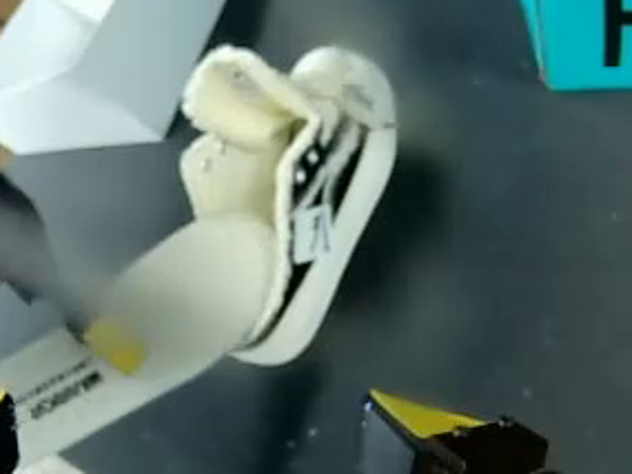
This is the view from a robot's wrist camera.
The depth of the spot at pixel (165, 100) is 19.7 in.
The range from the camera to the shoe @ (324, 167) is 12.1 in.
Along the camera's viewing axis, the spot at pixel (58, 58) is 28.1 in out.
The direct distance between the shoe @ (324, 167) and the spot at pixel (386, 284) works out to 3.6 in.
